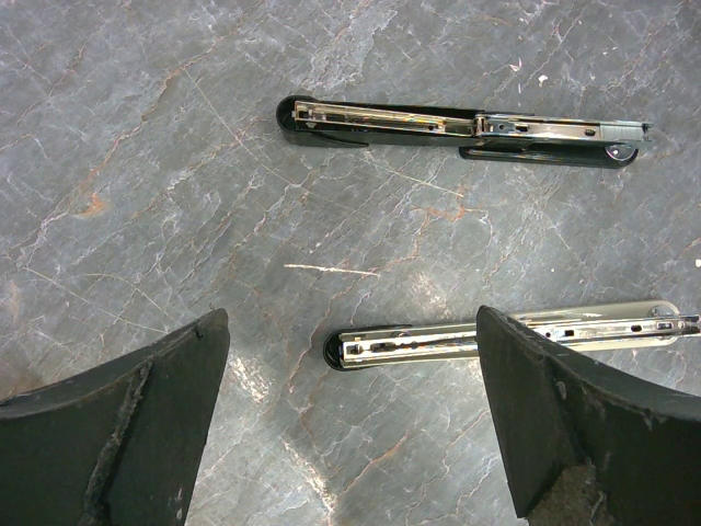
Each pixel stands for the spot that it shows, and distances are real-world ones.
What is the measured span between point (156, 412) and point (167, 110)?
0.859 feet

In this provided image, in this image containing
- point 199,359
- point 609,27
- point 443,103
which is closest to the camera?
point 199,359

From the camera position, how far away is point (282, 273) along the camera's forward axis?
0.994ft

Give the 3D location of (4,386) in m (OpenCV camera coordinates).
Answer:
(-0.224, 0.078, 0.270)

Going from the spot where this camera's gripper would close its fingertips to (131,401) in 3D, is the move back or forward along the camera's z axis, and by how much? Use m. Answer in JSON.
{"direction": "back", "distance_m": 0.063}

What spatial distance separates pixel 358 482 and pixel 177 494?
221 mm

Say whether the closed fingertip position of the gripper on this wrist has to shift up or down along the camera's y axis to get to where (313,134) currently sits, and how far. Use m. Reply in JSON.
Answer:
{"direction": "up", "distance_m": 0.109}

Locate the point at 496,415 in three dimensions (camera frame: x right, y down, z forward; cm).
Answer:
(4.2, 4.6, 12.8)

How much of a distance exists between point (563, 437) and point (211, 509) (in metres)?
0.28

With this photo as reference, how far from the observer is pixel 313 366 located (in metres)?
0.30

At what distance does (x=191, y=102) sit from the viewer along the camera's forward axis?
0.988 ft

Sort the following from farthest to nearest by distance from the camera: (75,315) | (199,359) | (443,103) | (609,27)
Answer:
(609,27) → (443,103) → (75,315) → (199,359)

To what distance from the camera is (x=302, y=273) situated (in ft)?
1.00

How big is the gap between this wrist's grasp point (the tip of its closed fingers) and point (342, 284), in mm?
160

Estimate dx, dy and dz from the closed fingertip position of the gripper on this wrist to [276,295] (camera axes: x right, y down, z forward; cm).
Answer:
(-5.4, 0.2, 15.2)

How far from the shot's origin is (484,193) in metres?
0.33

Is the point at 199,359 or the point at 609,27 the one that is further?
the point at 609,27

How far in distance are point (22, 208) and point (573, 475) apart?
0.34m

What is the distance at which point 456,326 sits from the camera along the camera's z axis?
0.30 meters

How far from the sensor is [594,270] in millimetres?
342

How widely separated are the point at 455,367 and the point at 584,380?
0.24m

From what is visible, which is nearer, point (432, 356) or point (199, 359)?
point (199, 359)

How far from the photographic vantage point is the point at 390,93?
0.33 meters

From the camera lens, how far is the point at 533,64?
34.7 centimetres

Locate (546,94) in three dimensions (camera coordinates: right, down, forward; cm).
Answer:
(15.3, -13.8, 34.6)

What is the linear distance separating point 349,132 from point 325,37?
3.35 inches

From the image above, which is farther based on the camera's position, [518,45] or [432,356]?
[518,45]
